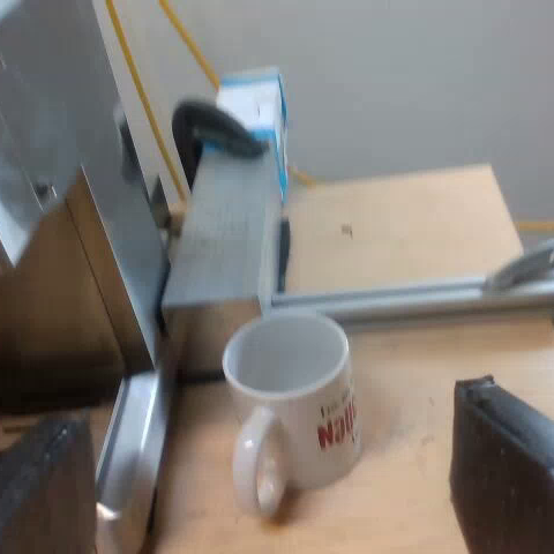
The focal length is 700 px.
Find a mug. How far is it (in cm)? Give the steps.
Pixel: (286, 368)
Edges: (283, 313), (299, 487)
Size in pixels = √((299 - 283)² + (487 - 313)²) = 175 px
Real size ≈ 11.5 cm
Distance = focal length × real size / size in pixels = 700 × 11.5 / 175 = 46.0 cm
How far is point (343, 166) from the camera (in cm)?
131.2
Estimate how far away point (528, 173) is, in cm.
128.5
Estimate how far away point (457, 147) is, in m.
1.27
